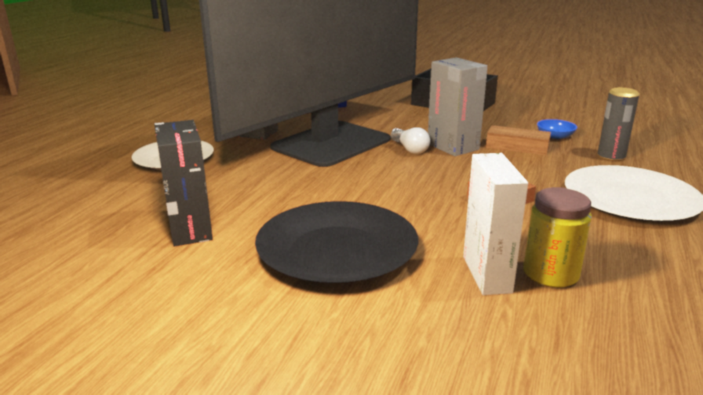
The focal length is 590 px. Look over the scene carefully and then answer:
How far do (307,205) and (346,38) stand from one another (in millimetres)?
418

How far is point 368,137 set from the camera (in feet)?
4.072

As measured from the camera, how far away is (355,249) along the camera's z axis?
0.835 metres

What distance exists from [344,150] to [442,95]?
0.723ft

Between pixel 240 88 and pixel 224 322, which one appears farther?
pixel 240 88

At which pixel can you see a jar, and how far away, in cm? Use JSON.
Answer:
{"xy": [557, 237], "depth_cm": 71.8}

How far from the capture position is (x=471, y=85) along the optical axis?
1121mm

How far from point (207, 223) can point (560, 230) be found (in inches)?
19.09

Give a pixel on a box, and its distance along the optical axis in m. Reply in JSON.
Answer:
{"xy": [494, 222], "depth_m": 0.695}

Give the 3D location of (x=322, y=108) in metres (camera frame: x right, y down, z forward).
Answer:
(-0.059, -0.179, 1.176)

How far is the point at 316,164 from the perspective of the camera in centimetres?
112.1

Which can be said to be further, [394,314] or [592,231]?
[592,231]

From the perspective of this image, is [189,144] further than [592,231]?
No

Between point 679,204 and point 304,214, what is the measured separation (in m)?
0.607

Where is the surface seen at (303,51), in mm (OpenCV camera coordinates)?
(-90, -272, 1092)

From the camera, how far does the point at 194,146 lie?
801mm

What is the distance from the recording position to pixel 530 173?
108.9cm

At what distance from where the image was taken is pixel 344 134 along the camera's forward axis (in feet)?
4.133

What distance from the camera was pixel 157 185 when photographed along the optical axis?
104.9 cm
